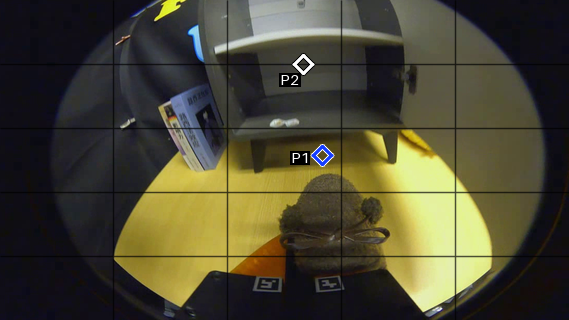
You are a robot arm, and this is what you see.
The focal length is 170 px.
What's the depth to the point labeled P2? 46.7 cm
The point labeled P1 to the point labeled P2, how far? 34.8 cm
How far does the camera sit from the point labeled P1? 40.8 cm
